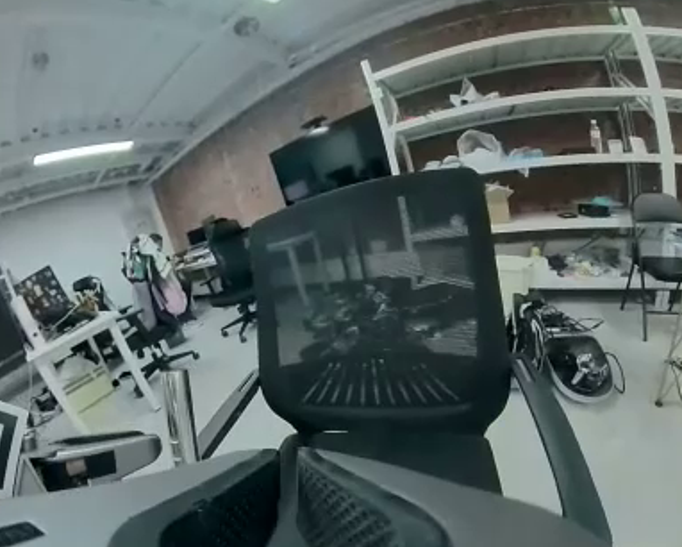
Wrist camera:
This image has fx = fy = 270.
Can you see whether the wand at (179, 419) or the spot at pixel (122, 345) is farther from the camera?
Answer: the spot at pixel (122, 345)
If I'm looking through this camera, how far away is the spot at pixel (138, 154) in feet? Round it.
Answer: about 12 ft
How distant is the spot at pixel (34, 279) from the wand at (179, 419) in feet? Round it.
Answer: about 6 ft
